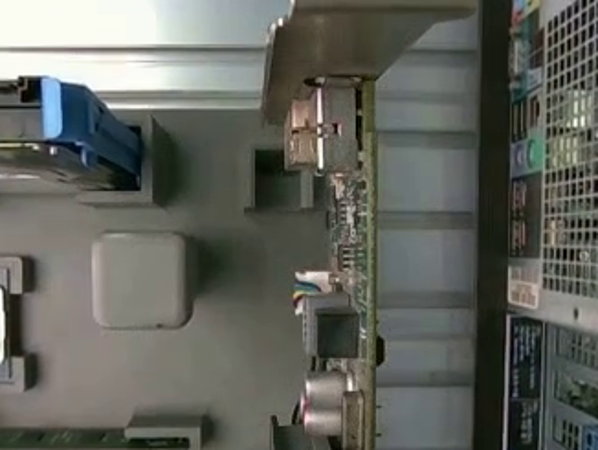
I want to know how far point (6, 149) is from the camera. [cm]
Answer: 20.3 cm.
Between point (312, 32) and point (303, 359), which is nearer the lens?
Answer: Point (312, 32).
I need to know if point (158, 76) is closer than 80 cm to the camera. (yes/no)
Answer: Yes.
Kindly provide the distance between point (312, 32) and point (496, 353). [cm]
Answer: 27.5 cm.
how far is it point (303, 359) to point (26, 263)
[cm]
Answer: 14.3 cm.
If I'm looking through this camera, how far away is point (26, 263) in cm?
Answer: 34.5 cm.
Check: point (496, 353) nearer than 70 cm to camera? (yes/no)
Answer: Yes.
is point (395, 269) further away than 20 cm from cam
(yes/no)
Answer: Yes.
